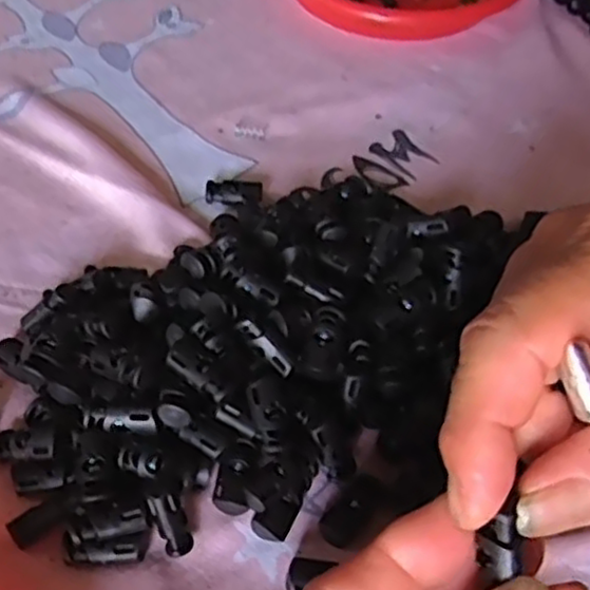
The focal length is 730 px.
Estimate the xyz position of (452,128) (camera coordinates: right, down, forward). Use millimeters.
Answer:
(81, -86, 410)

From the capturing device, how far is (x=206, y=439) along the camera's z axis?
0.255 m

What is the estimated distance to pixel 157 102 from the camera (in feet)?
1.315

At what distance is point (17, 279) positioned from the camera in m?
0.314

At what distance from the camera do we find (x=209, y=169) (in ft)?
1.225

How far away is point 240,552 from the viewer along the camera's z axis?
25.0cm

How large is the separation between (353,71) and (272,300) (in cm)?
19.5

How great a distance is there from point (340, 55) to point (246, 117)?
8.0 cm

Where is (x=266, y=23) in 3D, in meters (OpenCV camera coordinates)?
(-0.020, -0.160, 0.455)

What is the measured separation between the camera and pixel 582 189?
1.256ft

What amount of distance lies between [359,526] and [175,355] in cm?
9.0

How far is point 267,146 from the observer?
0.387 metres

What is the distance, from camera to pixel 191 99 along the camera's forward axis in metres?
0.406

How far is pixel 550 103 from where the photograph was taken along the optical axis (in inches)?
16.57

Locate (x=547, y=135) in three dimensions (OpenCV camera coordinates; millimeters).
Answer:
(129, -80, 406)
